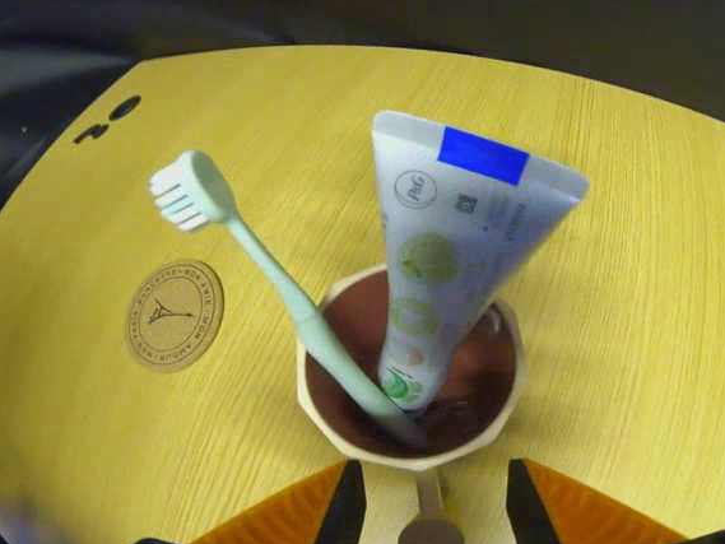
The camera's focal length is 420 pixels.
1. Please tell me the depth of the yellow wooden desktop @ (693, 349) as seen from the camera.
[A] 28.1 cm
[B] 72.4 cm
[C] 17.5 cm
[D] 45.1 cm
C
2. Which sits closer to the camera, the surface at (278, 357) or the surface at (477, 46), in this frame?
[A] the surface at (278, 357)
[B] the surface at (477, 46)
A
3. Report the depth value at the surface at (533, 79).
[A] 48.3 cm
[B] 74.7 cm
[C] 31.3 cm
C
4. Who's farther from the camera here, the surface at (359, 250) or the surface at (330, 539)?
[A] the surface at (330, 539)
[B] the surface at (359, 250)
B
